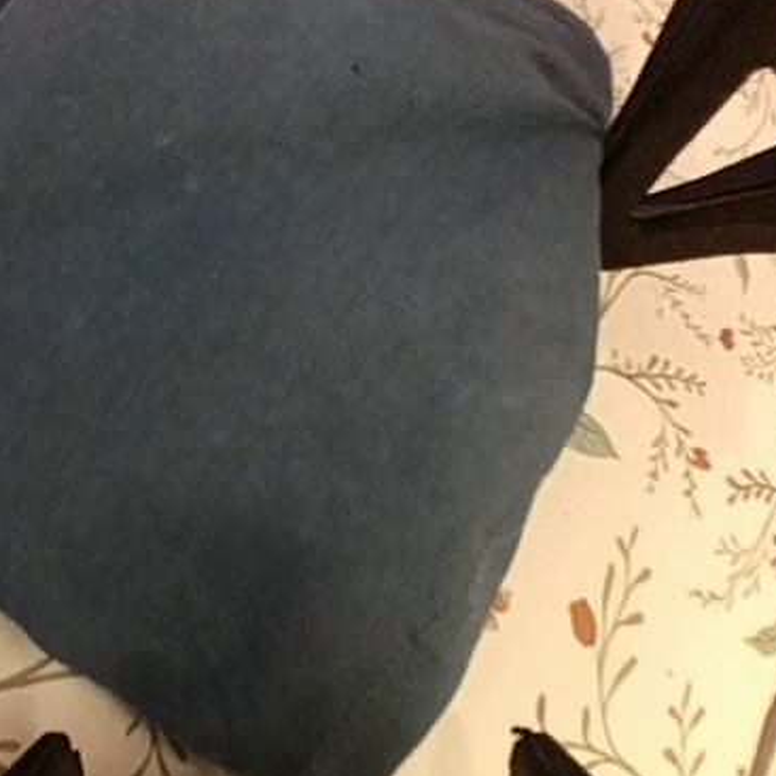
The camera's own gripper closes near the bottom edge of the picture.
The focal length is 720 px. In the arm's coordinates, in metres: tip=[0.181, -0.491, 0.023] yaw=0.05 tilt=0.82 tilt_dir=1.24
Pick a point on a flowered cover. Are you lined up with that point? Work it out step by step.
Flowered cover: at (641, 630)
Where the gripper would land if it went straight down: (260, 752)
Error right in the image: about 0.092 m
Error up in the image: about 0.015 m
Image right, in the arm's axes = (cos(yaw), sin(yaw)) = (cos(0.05), sin(0.05)) = (0.999, 0.050)
Image up, in the arm's axes = (-sin(yaw), cos(yaw)) = (-0.050, 0.999)
Move = error right * image right + error up * image up = 0.092 * (0.999, 0.050) + 0.015 * (-0.050, 0.999) = (0.091, 0.020) m
New position = tip + move = (0.181, -0.491) + (0.091, 0.020) = (0.272, -0.471) m
Length of the move = sqrt(0.091^2 + 0.020^2) = 0.093 m
Lined up (within 0.02 m)? 0.093 >= 0.02, so no
